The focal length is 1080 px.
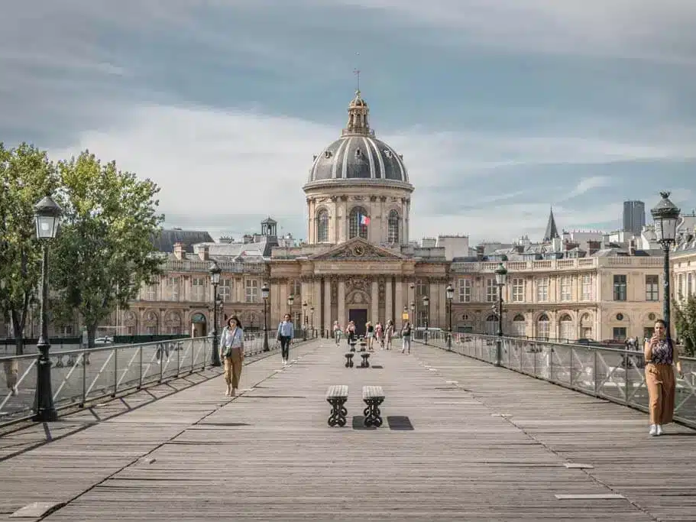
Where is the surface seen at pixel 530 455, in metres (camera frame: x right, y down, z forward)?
(2.51, 2.68, 14.76)

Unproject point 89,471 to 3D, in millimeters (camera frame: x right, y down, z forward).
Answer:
(-3195, 2592, 13307)

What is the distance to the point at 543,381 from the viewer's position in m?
29.5

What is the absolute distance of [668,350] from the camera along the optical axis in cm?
1707

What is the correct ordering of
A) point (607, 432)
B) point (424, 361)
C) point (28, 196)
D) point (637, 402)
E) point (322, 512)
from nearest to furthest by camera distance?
point (322, 512) → point (607, 432) → point (637, 402) → point (424, 361) → point (28, 196)

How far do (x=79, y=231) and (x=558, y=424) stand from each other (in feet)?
149

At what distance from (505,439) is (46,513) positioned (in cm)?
795

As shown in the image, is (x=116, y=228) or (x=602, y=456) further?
(x=116, y=228)

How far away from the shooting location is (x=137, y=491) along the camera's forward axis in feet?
39.3

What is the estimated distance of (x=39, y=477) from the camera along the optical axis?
1282 cm

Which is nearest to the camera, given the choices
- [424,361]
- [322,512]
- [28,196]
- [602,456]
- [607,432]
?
[322,512]

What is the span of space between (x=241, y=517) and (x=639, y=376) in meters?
11.7

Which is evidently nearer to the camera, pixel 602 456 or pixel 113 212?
pixel 602 456

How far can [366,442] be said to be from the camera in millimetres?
16201

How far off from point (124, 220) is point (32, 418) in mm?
41878

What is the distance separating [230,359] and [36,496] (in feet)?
42.5

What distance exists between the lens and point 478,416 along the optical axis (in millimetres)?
20091

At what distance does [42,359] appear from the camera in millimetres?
19090

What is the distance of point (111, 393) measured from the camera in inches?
923

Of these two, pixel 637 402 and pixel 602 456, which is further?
pixel 637 402

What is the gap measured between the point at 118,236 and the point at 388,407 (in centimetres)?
4072

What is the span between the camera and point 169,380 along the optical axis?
29.2 metres

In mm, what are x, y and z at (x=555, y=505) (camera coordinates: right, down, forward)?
(2152, 2541, 11171)
